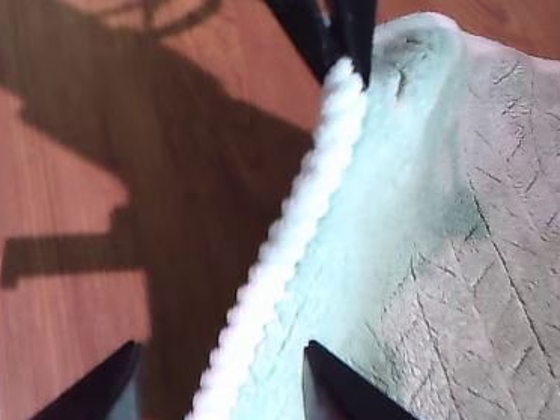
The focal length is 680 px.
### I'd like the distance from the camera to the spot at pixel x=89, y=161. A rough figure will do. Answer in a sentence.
The camera sees the spot at pixel x=89, y=161 at a depth of 27 cm.

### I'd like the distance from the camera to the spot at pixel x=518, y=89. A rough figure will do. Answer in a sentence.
The camera sees the spot at pixel x=518, y=89 at a depth of 36 cm.

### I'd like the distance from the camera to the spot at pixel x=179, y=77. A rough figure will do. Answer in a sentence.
The camera sees the spot at pixel x=179, y=77 at a depth of 31 cm.

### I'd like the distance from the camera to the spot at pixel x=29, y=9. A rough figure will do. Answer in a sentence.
The camera sees the spot at pixel x=29, y=9 at a depth of 31 cm.

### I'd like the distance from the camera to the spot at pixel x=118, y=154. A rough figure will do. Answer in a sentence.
The camera sees the spot at pixel x=118, y=154 at a depth of 27 cm.

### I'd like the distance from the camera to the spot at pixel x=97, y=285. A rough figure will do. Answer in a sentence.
The camera sees the spot at pixel x=97, y=285 at a depth of 24 cm.

